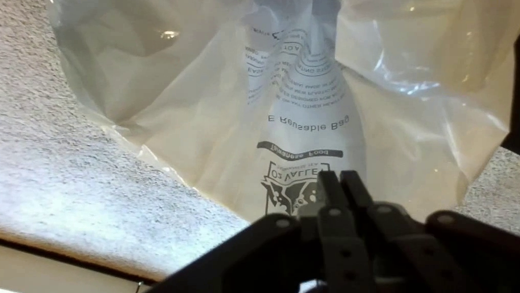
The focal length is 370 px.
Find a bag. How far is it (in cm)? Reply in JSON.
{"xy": [266, 74], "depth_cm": 35.9}
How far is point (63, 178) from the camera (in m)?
1.639
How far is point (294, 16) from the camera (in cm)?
40.6
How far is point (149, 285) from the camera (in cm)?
233.4
